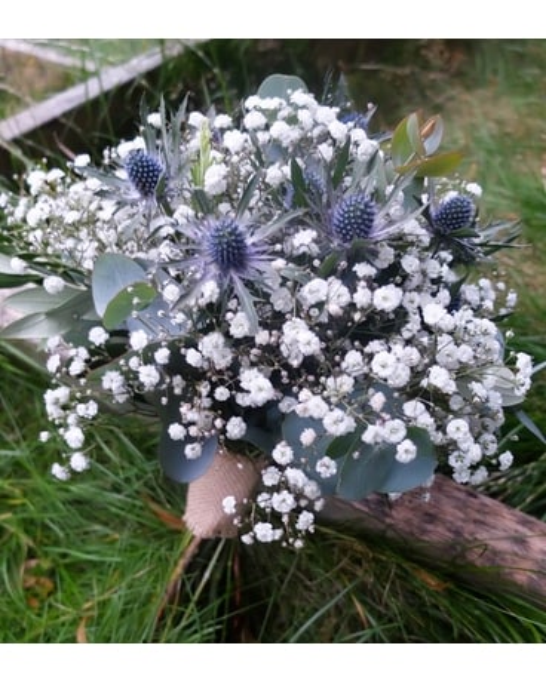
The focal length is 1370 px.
From this vantage point, how far off is the burlap fabric wrap at pixel column 215, row 491?
About 1178 mm

What's the minimum gripper opening that fits around the blue thistle flower at pixel column 227, row 246?
About 30 mm

Measure the width of the burlap fabric wrap at pixel column 215, row 491 from the image.
About 49 mm

Find the distance between the blue thistle flower at pixel column 227, row 246 and the camera.
About 1002 mm

